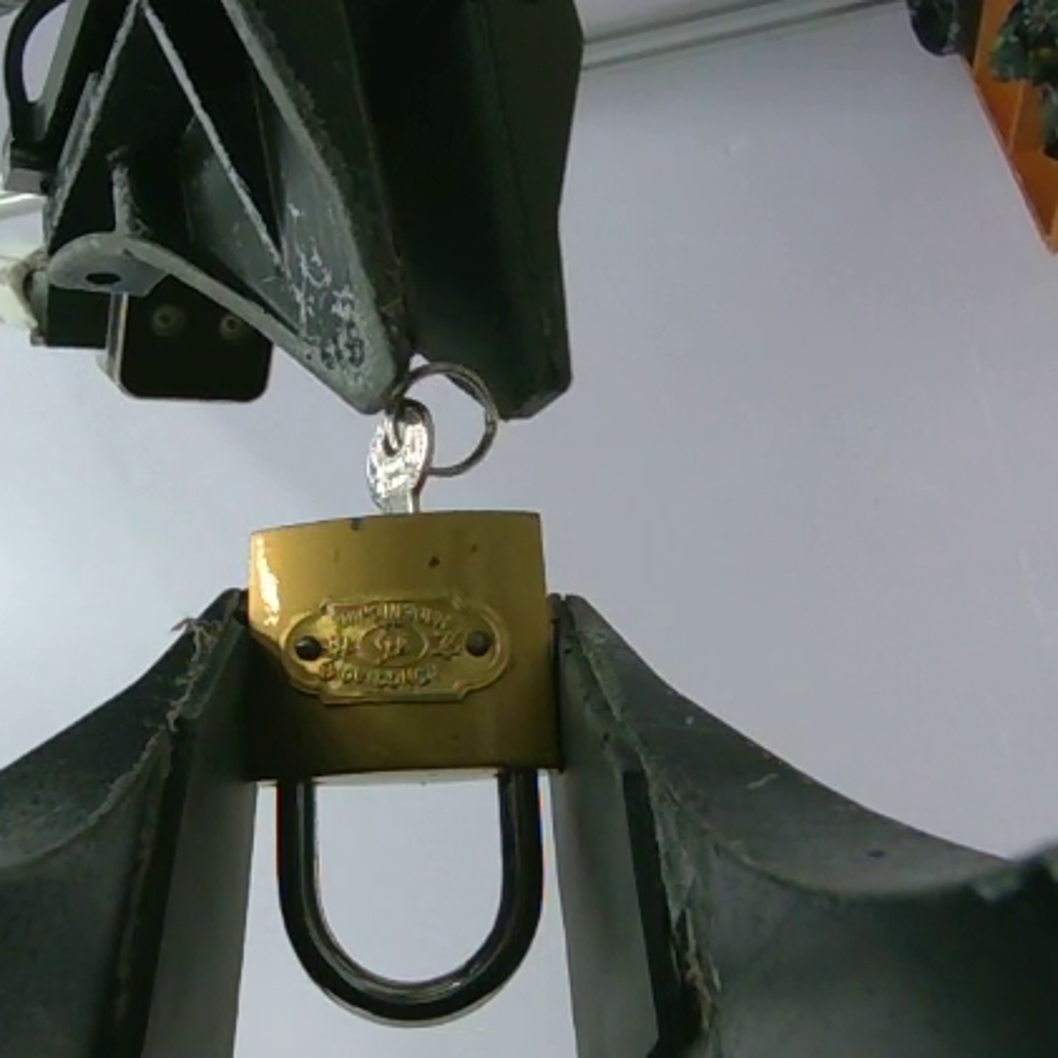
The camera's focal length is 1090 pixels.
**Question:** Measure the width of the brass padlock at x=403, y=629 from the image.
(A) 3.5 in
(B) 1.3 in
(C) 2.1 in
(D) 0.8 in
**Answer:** (B)

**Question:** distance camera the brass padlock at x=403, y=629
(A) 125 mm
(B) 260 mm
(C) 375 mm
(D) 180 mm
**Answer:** (A)

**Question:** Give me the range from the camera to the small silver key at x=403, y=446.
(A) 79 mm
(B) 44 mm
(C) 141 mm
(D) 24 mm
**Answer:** (C)

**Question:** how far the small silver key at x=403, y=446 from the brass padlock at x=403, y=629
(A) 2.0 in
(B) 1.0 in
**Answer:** (B)

